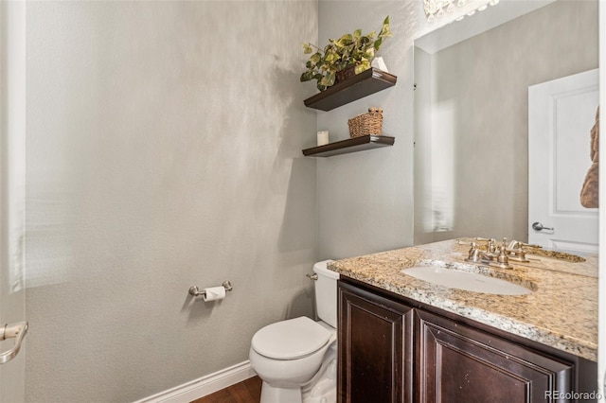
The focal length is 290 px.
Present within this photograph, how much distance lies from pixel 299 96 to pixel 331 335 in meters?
1.62

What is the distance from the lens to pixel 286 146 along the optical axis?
205 cm

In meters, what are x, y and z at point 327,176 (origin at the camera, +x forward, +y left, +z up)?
(2.14, -0.18, 0.19)

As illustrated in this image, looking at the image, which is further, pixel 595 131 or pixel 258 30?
pixel 258 30

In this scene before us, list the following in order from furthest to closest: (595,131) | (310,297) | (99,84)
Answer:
(310,297), (99,84), (595,131)

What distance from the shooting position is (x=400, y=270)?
1.09 m

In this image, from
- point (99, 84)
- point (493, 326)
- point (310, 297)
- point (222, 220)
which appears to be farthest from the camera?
point (310, 297)

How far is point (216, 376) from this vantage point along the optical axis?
69.6 inches

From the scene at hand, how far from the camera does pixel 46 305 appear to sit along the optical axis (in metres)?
1.30

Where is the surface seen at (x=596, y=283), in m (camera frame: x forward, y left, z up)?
(0.88, -0.90, -0.25)

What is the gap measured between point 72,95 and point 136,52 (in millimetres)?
387

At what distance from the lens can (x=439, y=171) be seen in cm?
141

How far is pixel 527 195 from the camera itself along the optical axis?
110cm

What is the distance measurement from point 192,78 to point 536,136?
1.69 metres

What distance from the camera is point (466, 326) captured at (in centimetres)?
75

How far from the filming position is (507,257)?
110 centimetres

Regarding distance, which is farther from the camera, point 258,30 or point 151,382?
point 258,30

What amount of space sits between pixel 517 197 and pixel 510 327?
0.66 m

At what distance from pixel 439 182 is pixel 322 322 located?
1163 mm

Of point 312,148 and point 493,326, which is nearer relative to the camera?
point 493,326

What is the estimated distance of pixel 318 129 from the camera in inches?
87.0

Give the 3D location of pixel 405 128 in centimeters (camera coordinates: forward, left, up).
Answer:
(158, -57, 40)

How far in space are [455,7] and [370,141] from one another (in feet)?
2.34
